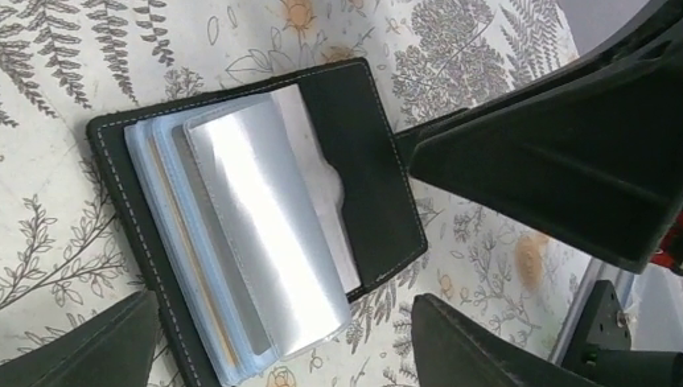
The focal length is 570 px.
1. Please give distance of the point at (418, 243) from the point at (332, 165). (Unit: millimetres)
Looks like 70 millimetres.
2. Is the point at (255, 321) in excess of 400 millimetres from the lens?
No.
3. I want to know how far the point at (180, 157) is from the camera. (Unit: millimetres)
I'd say 188 millimetres.
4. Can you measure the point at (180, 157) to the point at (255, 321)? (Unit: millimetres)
Best guess: 64 millimetres.
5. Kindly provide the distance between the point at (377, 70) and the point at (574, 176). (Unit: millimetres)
approx 141 millimetres
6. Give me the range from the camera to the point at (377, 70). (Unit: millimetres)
Roughly 306 millimetres from the viewpoint.
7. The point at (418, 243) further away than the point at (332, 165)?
Yes.
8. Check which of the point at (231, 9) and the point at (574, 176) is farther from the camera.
The point at (231, 9) is deeper.
